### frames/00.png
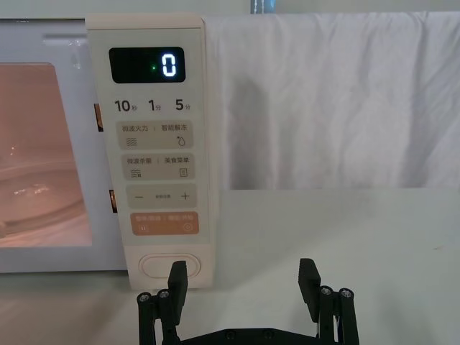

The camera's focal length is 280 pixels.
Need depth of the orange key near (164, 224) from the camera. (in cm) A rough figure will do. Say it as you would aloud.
Twenty-five centimetres
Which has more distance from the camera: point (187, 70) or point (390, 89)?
Point (390, 89)
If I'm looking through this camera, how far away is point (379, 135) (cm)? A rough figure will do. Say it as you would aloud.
Fifty-six centimetres
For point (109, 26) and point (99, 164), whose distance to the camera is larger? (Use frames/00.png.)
Point (99, 164)
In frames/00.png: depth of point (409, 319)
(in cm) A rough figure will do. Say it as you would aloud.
Twenty-six centimetres
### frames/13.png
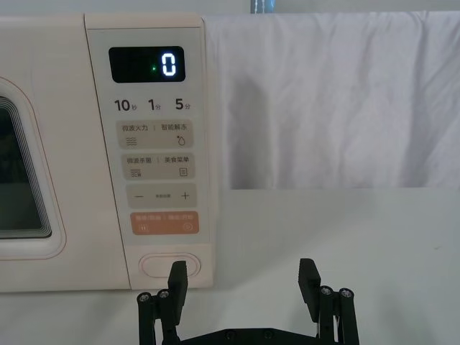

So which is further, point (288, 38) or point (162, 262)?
Point (288, 38)
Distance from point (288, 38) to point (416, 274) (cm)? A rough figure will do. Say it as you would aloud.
Forty-two centimetres
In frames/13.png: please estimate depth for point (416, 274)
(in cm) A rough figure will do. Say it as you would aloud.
Thirty-one centimetres
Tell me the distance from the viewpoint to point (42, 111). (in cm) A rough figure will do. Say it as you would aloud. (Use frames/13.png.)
Twenty-one centimetres
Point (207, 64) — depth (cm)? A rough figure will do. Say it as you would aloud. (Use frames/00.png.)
Twenty-one centimetres
